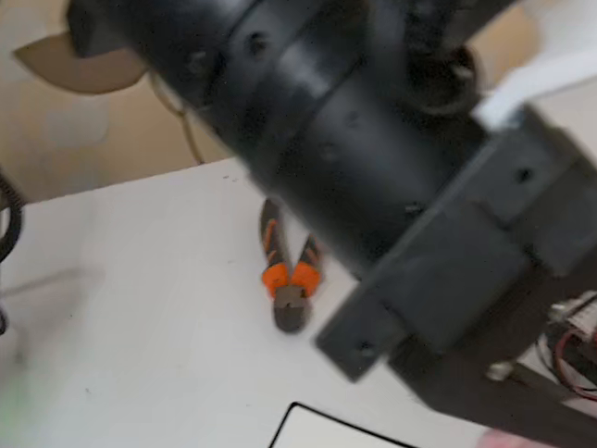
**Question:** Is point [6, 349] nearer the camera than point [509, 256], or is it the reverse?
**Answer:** Point [509, 256] is nearer.

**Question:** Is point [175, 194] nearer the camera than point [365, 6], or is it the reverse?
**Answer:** Point [365, 6] is nearer.

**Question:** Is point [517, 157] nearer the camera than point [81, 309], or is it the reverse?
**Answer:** Point [517, 157] is nearer.

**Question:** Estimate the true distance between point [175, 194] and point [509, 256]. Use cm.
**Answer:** Straight line: 51.8 centimetres.

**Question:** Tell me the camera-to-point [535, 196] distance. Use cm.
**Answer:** Approximately 11.9 centimetres.

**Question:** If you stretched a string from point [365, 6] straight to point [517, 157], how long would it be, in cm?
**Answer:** Close to 5.9 centimetres.

